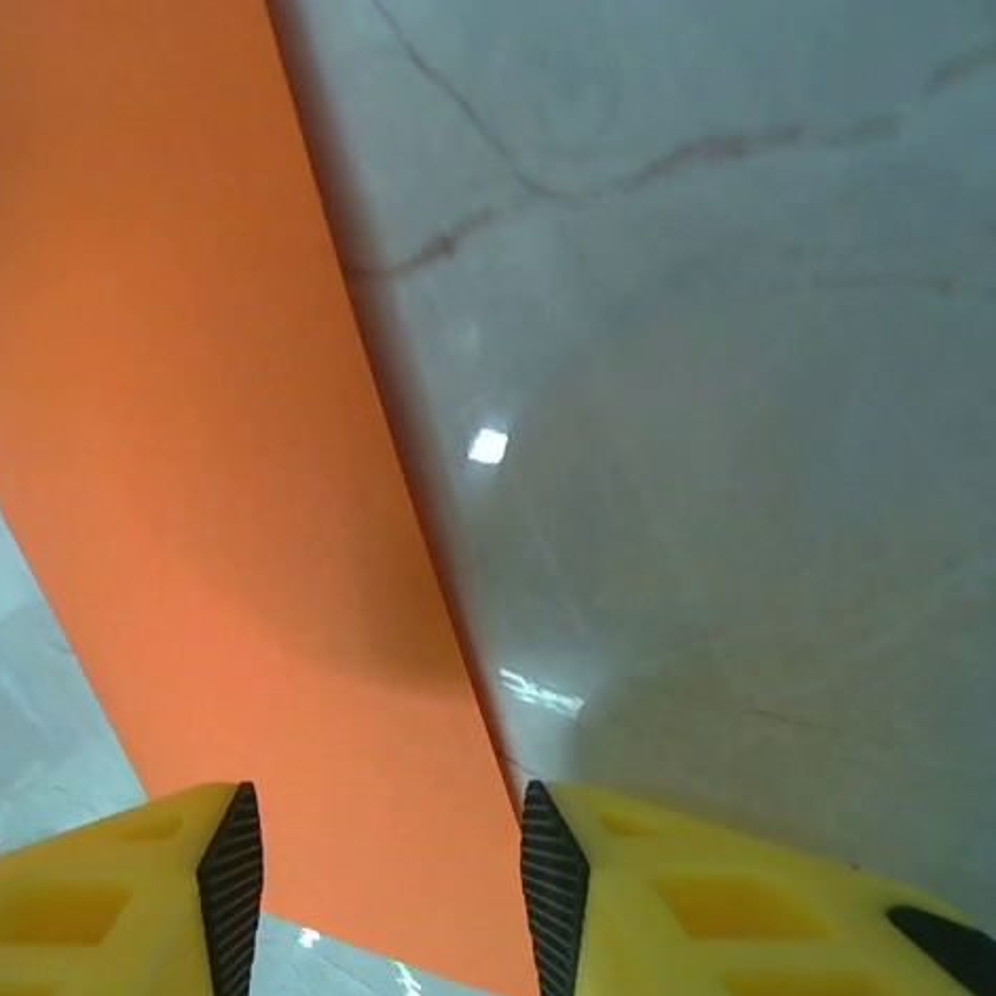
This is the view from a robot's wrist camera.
For the jaws to reach the orange paper sheet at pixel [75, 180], they need to travel 3.7 centimetres to the left, 6.5 centimetres up and 3.4 centimetres forward.
